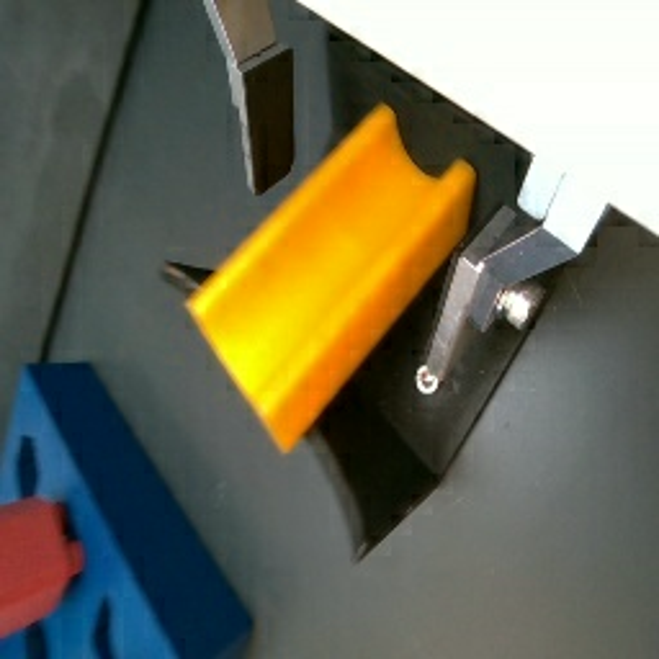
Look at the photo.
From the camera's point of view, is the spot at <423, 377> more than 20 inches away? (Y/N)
N
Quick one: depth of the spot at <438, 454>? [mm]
Maybe 175 millimetres.
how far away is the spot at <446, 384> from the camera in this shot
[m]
Close to 0.174 metres.
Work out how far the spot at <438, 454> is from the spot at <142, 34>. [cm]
The distance is about 32.0 centimetres.
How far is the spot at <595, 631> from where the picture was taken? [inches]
5.8 inches from the camera.
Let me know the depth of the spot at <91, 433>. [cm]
The camera is 28.9 centimetres from the spot at <91, 433>.
